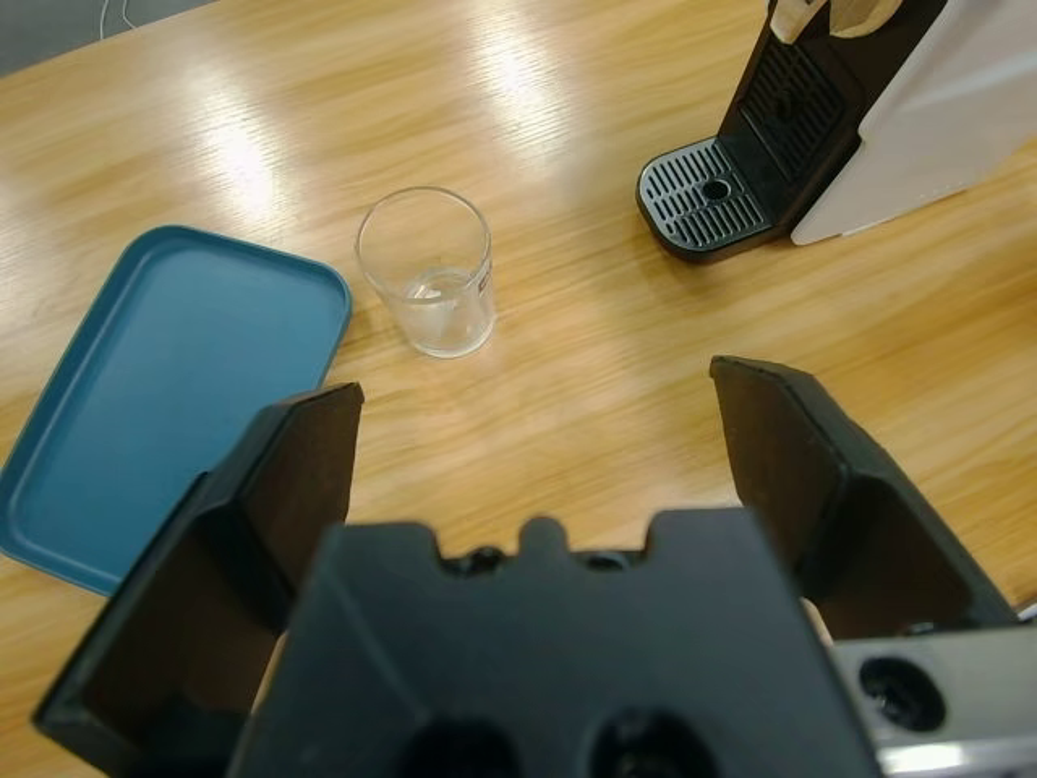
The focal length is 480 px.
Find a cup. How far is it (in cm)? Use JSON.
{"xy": [423, 239], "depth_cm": 32.5}
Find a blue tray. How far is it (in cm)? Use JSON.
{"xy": [206, 328], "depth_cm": 33.2}
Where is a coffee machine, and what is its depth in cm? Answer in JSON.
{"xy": [866, 117], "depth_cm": 24.0}
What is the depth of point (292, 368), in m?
0.325
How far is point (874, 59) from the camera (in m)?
0.221
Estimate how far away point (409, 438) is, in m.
0.316
